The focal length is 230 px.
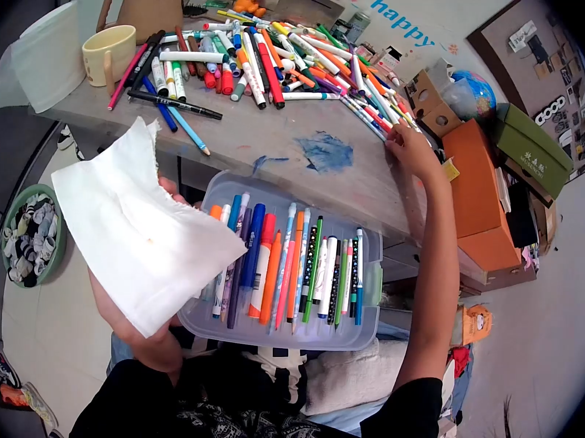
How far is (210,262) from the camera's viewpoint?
0.589 feet

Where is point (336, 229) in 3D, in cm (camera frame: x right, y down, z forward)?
(7.2, 1.8, 36.3)

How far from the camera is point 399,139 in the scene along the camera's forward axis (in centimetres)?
39.8

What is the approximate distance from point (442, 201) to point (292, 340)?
0.299 metres

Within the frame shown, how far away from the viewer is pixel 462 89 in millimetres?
410

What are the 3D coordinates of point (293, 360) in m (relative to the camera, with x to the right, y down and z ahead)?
(0.005, 0.322, 0.439)

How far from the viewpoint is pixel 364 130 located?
0.389 meters

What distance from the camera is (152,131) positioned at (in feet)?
0.459

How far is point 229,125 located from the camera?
26.8cm

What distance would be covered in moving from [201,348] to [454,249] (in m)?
0.509

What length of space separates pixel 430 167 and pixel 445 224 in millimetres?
92

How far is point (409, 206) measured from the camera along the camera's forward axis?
0.386 meters

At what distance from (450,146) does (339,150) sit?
440 mm

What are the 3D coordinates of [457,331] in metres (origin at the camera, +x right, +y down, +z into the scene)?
(0.852, 0.559, 0.810)

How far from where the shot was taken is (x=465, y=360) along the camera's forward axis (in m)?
0.777

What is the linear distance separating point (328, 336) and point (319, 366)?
301mm

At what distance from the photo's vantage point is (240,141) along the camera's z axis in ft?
0.882

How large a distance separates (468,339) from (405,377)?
985mm
